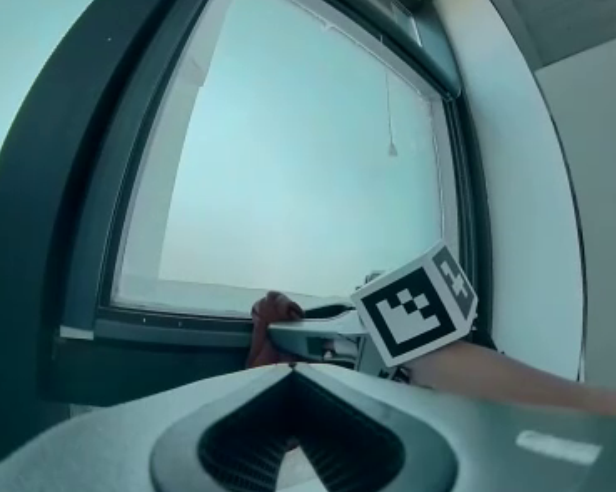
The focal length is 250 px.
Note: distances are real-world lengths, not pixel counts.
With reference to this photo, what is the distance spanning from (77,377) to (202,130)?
0.36 meters

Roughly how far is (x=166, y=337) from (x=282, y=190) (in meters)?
0.29

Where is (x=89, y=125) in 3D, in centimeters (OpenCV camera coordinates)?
(-20.1, -11.3, 17.2)

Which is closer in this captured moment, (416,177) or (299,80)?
(299,80)

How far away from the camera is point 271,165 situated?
1.343ft

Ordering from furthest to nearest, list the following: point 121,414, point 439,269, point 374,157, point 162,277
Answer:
1. point 374,157
2. point 162,277
3. point 439,269
4. point 121,414

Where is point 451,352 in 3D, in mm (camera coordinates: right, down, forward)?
(112, 82, 176)

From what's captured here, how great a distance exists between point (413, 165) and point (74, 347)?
783 mm

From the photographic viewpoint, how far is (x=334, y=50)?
21.58 inches

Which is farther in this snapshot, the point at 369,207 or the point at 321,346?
the point at 369,207

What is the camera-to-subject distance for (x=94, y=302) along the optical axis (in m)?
0.18

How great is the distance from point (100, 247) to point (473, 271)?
0.80 metres

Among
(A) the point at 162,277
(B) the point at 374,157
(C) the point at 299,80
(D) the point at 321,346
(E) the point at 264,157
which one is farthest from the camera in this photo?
(B) the point at 374,157

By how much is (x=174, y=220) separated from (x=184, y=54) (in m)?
0.29

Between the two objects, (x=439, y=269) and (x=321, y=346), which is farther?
(x=321, y=346)

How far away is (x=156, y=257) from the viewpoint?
11.62 inches

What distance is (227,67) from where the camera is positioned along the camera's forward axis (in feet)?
1.24

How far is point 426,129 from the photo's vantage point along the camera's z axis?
29.76 inches

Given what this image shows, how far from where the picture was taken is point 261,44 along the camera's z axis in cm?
42.5

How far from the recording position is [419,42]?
927mm

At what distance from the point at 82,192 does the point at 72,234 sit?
0.04 meters

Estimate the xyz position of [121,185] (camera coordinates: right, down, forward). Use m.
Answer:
(-0.192, -0.063, 0.217)

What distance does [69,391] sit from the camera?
0.545ft
